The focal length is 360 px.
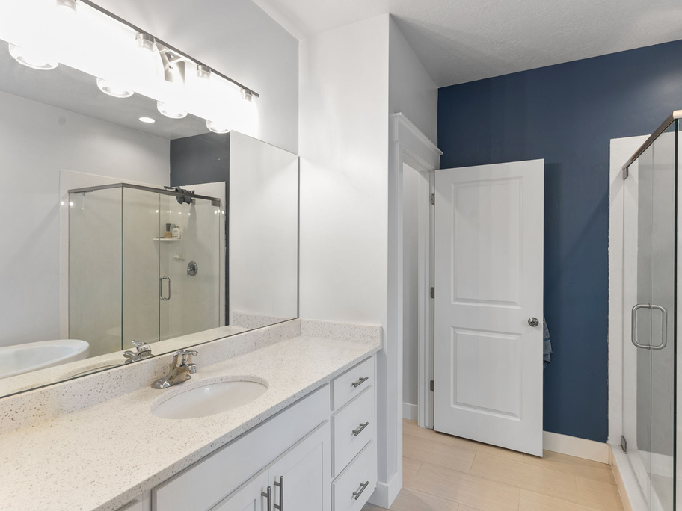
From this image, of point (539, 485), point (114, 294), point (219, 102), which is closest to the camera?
point (114, 294)

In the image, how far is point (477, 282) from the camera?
2.52m

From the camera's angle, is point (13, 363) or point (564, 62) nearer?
point (13, 363)

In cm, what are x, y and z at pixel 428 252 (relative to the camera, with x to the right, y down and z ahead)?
(67, -2, 277)

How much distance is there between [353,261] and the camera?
6.60ft

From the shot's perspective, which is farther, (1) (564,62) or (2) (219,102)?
(1) (564,62)

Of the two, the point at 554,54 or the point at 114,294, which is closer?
the point at 114,294

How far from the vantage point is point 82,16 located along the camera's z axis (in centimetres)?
125

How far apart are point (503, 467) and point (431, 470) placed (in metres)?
0.46

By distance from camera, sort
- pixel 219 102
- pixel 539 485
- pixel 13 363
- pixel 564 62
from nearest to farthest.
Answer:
pixel 13 363
pixel 219 102
pixel 539 485
pixel 564 62

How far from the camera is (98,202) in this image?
1.25 meters

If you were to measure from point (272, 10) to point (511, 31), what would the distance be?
53.4 inches

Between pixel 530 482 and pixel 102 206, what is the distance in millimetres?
2571

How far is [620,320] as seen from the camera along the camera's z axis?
226cm

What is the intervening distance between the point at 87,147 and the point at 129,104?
0.79 ft

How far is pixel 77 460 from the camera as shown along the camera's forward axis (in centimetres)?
88

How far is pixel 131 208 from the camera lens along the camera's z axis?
136 centimetres

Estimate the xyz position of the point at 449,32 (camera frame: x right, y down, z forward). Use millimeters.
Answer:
(640, -1308, 2105)

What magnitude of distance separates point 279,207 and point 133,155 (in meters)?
0.81

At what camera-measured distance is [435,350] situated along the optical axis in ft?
8.76

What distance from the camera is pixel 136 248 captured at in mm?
1371

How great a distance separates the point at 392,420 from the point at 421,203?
158 centimetres

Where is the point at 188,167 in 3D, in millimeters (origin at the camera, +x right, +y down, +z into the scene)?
(-642, -373, 1575)
